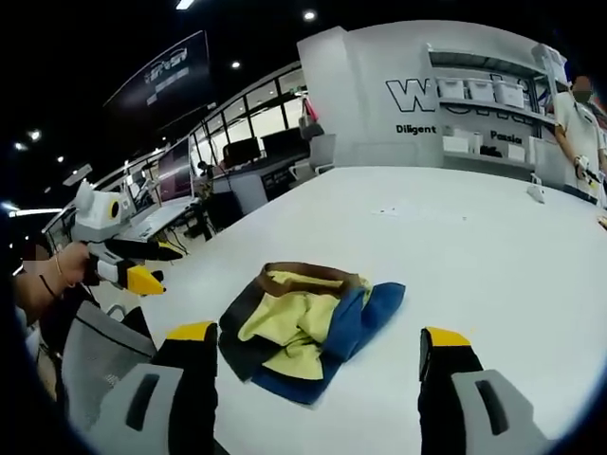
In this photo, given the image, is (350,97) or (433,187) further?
(350,97)

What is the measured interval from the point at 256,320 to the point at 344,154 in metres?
2.66

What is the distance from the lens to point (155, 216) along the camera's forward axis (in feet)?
2.07

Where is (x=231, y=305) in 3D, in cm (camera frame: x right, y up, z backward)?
(-11.0, -8.9, -23.7)

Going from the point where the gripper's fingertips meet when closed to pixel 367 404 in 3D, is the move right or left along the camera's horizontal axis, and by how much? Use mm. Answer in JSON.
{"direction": "right", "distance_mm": 43}

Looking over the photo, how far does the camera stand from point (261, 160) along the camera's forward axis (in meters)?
2.81

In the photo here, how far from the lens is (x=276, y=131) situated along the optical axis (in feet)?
11.75

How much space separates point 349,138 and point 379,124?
463mm

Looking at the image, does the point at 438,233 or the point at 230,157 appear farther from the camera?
the point at 230,157

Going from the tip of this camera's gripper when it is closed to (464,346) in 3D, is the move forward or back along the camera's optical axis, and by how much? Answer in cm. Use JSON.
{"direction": "back", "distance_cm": 6.5}

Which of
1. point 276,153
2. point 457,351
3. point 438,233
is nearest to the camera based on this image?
point 457,351

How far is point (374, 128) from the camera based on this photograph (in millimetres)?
2290

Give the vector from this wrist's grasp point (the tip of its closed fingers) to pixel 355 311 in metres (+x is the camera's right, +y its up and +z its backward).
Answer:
(0.036, -0.031, -0.094)

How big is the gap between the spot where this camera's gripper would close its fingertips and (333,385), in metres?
0.12

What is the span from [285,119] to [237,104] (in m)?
1.57

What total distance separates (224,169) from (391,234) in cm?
309.6

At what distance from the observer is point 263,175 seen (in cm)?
215.7

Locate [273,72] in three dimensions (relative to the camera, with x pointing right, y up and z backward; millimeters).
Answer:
(-792, 3150, -2773)

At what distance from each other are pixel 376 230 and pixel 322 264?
0.16 m

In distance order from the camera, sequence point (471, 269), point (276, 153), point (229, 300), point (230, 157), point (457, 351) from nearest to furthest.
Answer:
1. point (457, 351)
2. point (471, 269)
3. point (229, 300)
4. point (230, 157)
5. point (276, 153)

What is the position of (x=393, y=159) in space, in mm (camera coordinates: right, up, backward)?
(459, 463, -1055)

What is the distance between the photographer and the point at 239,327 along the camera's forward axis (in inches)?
8.85

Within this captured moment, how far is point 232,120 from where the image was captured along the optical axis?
400.9cm

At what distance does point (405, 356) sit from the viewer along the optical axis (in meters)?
0.19

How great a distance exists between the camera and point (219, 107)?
12.796ft

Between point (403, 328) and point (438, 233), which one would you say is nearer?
point (403, 328)

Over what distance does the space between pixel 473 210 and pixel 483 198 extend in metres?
0.14
